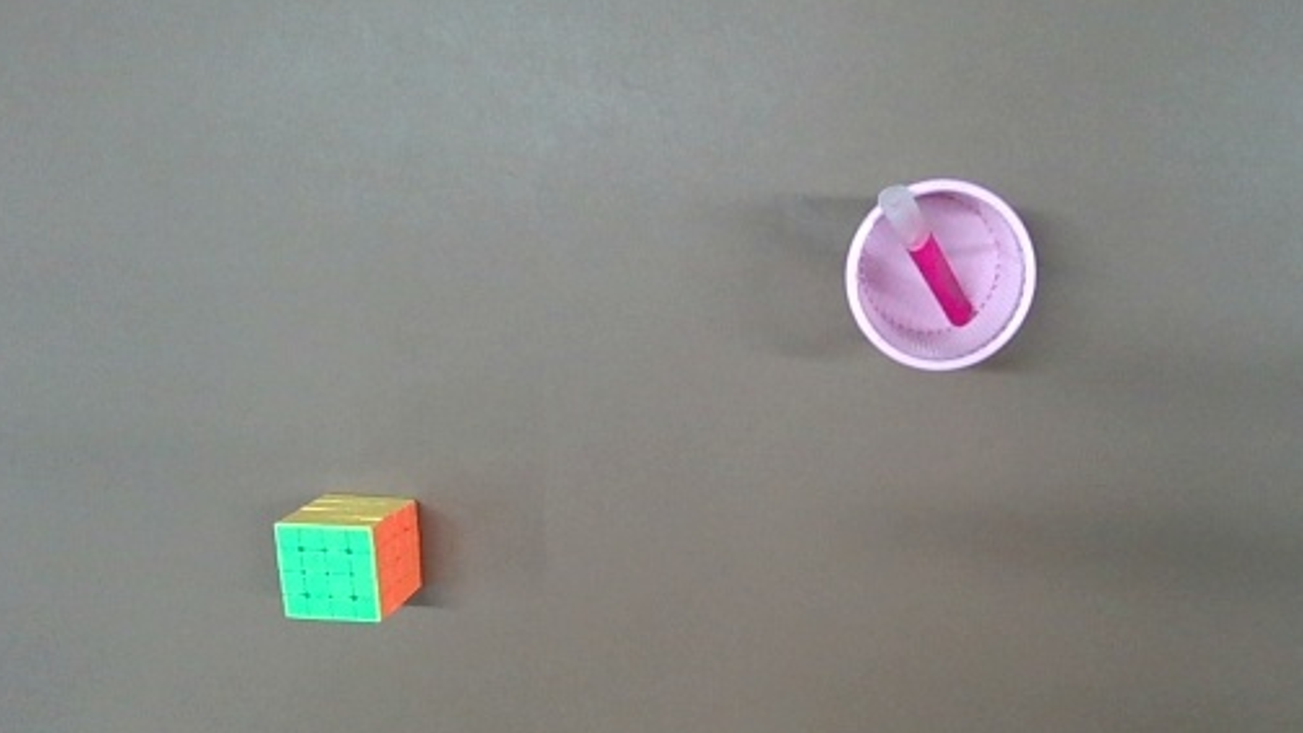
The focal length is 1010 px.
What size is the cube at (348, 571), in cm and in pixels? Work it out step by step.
Physical span: about 7.8 cm
Edges: (348, 496), (348, 620)
Apparent span = 620 - 496 = 124 px
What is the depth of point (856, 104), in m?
0.549
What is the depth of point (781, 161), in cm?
55.9
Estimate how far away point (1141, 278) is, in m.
0.564
